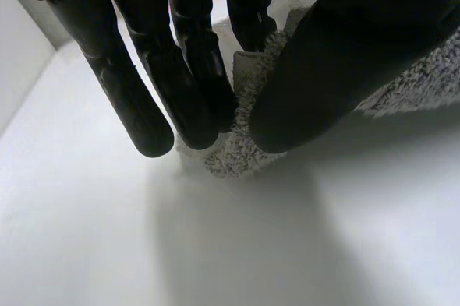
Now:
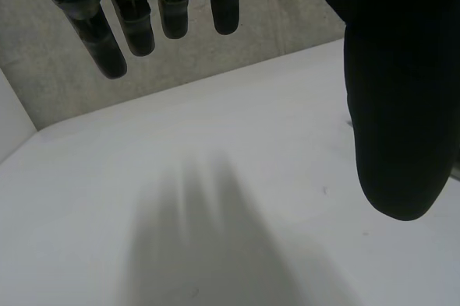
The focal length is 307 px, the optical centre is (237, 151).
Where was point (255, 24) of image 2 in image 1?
out of view
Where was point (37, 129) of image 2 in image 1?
[55, 48]
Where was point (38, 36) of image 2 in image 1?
out of view
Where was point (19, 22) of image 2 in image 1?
out of view
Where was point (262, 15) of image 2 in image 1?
out of view
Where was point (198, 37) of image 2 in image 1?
out of view
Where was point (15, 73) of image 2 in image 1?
out of view
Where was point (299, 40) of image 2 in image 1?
out of view
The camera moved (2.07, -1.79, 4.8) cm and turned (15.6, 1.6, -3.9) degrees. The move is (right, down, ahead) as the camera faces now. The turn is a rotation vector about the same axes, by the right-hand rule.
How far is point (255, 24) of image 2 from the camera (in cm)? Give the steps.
Match in image 1: out of view, so can't triangulate
Depth by eye ~ 66.6 cm
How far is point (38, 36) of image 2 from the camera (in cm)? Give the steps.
Match in image 1: out of view, so can't triangulate
Depth by eye ~ 59.8 cm
